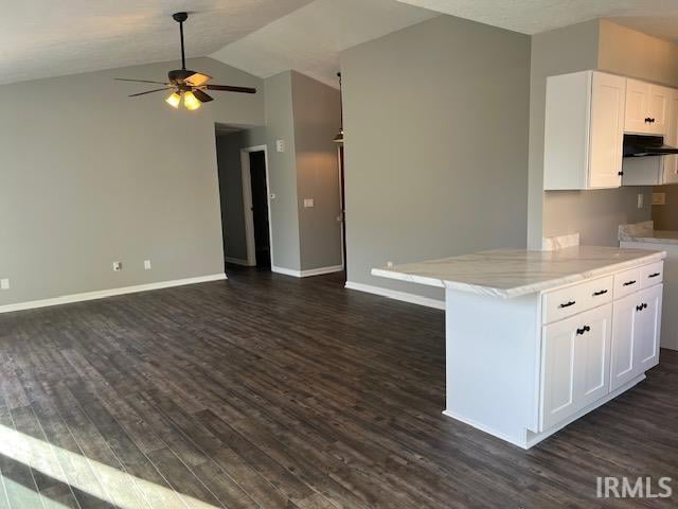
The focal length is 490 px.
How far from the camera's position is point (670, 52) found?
376 cm

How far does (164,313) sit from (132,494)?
3627 mm

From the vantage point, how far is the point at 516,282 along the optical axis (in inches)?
95.0

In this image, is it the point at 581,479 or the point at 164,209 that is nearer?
the point at 581,479

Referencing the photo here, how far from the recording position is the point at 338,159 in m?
7.97

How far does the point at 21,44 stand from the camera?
4246 mm

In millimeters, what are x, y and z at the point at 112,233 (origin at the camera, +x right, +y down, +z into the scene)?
(-3132, -286, 6746)

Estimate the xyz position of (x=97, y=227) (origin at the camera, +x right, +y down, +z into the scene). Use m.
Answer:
(-3.28, -0.37, 6.62)

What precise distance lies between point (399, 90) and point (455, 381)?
3.76m

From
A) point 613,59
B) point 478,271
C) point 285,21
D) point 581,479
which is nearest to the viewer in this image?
point 581,479

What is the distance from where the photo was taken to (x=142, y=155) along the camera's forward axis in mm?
6898

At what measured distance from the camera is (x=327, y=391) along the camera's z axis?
11.0 feet

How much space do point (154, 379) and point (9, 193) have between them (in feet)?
12.6

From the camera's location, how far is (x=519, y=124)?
4.46m

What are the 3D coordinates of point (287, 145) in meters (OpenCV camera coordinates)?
(-0.80, -1.68, 7.55)

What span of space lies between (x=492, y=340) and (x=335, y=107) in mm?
5916

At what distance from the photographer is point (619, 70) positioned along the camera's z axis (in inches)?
130

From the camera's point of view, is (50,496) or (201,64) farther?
(201,64)

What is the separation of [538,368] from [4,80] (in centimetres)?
630

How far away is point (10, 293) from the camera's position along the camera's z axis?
239 inches

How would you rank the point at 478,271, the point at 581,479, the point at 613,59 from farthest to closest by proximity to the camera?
the point at 613,59 → the point at 478,271 → the point at 581,479

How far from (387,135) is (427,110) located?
67 cm

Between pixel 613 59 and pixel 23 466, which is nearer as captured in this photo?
pixel 23 466
